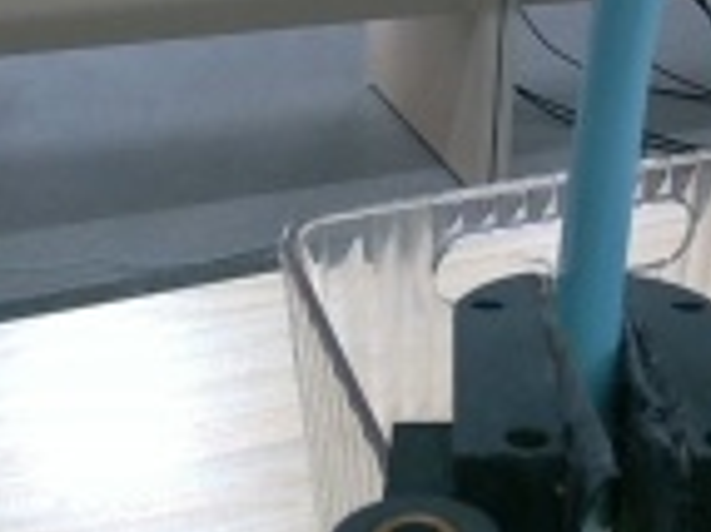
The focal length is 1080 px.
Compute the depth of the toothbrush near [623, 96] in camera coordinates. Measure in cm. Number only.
9.0

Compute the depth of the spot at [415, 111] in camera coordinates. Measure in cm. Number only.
206.7

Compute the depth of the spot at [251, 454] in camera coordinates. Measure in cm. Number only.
30.3

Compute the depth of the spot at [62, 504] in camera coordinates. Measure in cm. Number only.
28.8

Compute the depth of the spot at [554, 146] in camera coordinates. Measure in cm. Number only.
197.2

